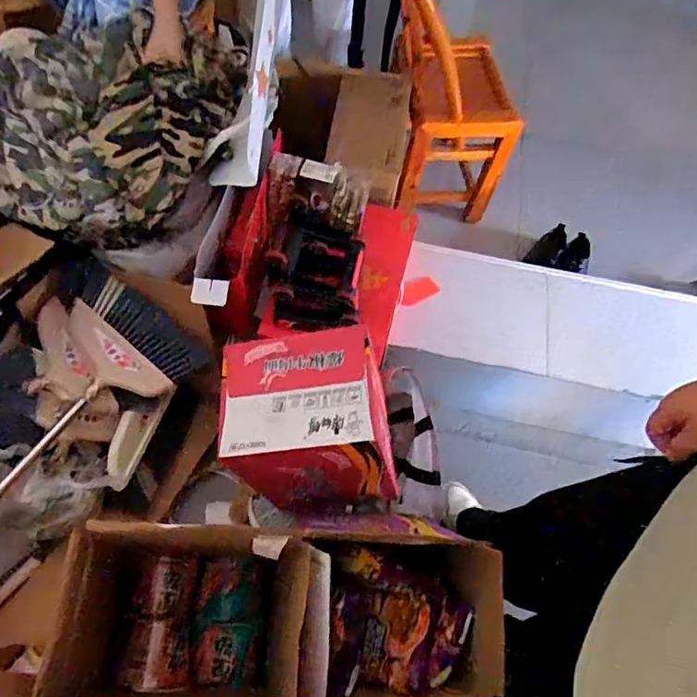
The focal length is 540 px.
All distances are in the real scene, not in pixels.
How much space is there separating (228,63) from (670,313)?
1.109 m

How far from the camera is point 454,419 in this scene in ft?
4.415

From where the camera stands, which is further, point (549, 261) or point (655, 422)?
point (549, 261)

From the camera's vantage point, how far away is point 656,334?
49.87 inches

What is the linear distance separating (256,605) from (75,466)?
16.93 inches

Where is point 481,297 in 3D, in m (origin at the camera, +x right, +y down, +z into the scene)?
(0.310, -0.118, 1.285)

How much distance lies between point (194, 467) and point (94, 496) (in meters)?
0.225

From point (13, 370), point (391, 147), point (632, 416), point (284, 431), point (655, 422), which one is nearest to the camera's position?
point (655, 422)

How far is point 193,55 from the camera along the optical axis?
1027 millimetres

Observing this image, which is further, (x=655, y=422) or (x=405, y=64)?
(x=405, y=64)

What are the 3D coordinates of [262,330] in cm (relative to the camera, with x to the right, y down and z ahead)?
(-17.8, -3.6, 109.3)

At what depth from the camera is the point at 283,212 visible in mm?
1092

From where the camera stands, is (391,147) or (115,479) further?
(391,147)

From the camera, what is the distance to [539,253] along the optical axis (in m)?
1.594

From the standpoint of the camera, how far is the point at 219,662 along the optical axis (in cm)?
91.8

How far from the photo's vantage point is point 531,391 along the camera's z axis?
1289mm

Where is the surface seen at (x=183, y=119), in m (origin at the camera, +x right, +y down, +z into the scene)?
(-0.310, -0.426, 1.002)

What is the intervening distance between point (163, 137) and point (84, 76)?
20.8 centimetres

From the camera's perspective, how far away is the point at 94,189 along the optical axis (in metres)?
0.948

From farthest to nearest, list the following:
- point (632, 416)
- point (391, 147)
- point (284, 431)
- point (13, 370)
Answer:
1. point (391, 147)
2. point (632, 416)
3. point (13, 370)
4. point (284, 431)

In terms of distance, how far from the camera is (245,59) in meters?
1.130

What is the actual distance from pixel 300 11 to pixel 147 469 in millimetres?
1312

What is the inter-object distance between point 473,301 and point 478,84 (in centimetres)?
74.8
